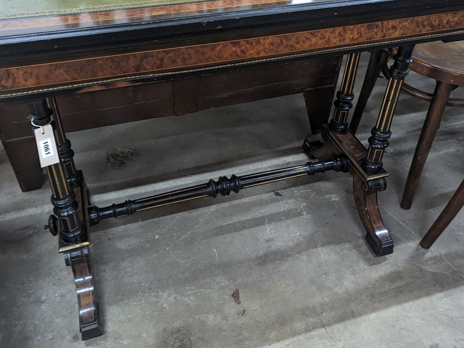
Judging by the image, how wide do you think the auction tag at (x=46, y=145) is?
2.8 centimetres
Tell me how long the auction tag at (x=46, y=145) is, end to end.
6.3 centimetres
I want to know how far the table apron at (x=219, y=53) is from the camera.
82.2 centimetres
